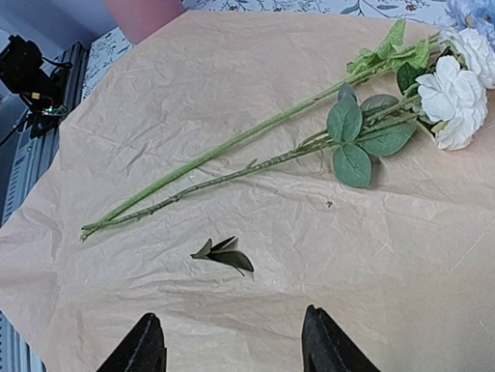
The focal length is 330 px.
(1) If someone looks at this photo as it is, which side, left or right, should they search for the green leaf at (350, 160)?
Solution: Right.
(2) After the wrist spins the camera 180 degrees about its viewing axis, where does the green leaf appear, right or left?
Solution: Left.
